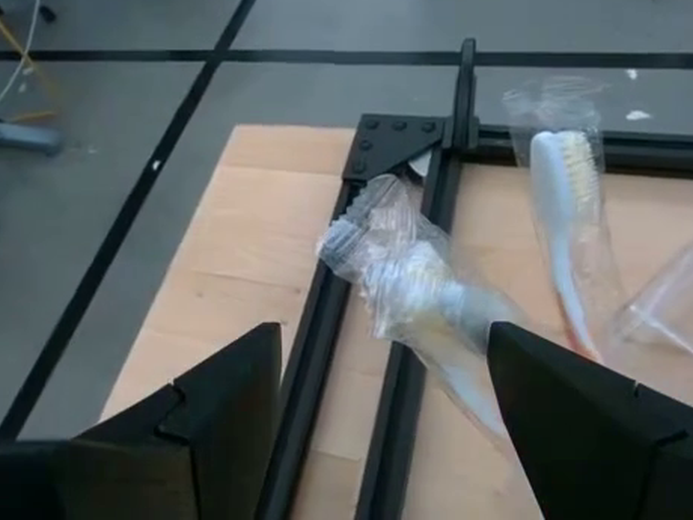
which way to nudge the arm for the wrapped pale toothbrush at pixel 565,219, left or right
right

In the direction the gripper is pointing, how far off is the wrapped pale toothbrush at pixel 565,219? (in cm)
4.9 cm

